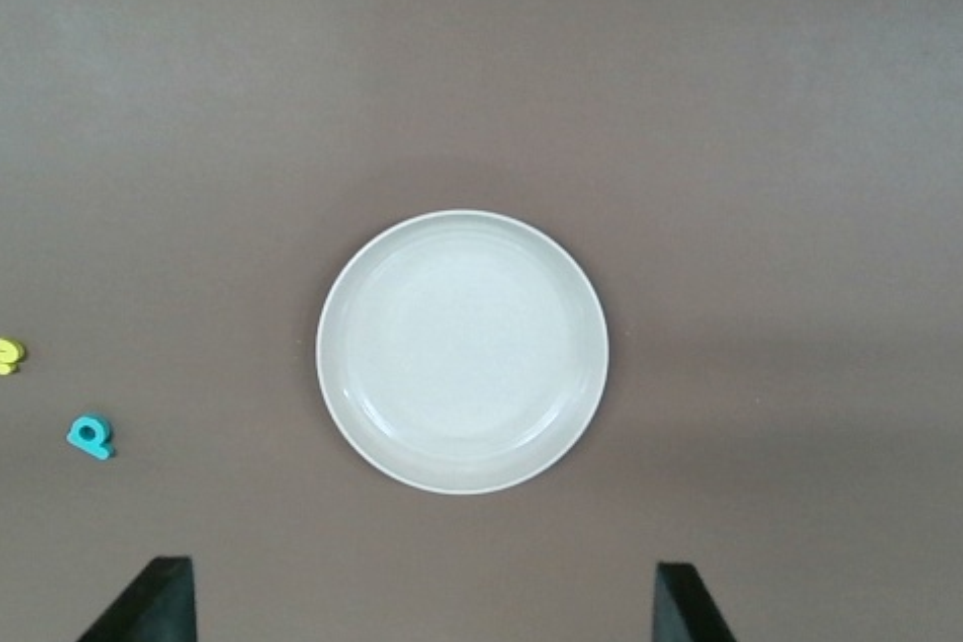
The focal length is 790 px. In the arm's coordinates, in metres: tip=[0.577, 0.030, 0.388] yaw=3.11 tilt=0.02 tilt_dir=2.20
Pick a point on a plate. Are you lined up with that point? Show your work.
Plate: at (462, 343)
Going straight down, the gripper lands at: (454, 307)
Gap right in the image ~ 0.005 m
Gap up in the image ~ -0.025 m
Image right, in the arm's axes = (cos(yaw), sin(yaw)) = (cos(3.11), sin(3.11)) = (-1.000, 0.032)
Image up, in the arm's axes = (-sin(yaw), cos(yaw)) = (-0.032, -1.000)
Move = gap right * image right + gap up * image up = 0.005 * (-1.000, 0.032) + (-0.025) * (-0.032, -1.000) = (-0.004, 0.025) m
New position = tip + move = (0.577, 0.030) + (-0.004, 0.025) = (0.573, 0.055) m
Length of the move = sqrt((-0.004)**2 + 0.025**2) = 0.025 m
Lined up (within 0.02 m)? 0.025 >= 0.02, so no
